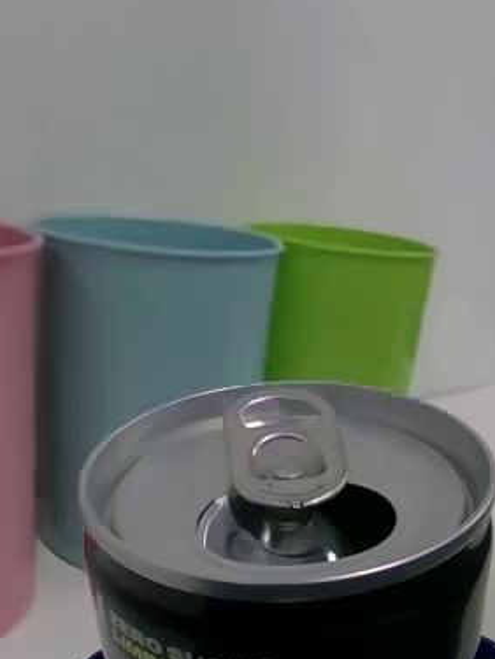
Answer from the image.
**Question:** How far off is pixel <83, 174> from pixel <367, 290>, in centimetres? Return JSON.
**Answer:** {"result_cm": 22.4}

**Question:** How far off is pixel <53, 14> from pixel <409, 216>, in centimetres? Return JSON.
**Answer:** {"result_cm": 41.9}

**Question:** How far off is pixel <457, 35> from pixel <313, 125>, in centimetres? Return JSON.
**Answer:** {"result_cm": 21.5}

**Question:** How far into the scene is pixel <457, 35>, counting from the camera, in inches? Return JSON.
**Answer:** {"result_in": 29.0}

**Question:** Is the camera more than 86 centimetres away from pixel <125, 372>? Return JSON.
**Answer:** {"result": false}

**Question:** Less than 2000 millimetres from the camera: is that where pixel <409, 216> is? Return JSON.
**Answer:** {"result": true}

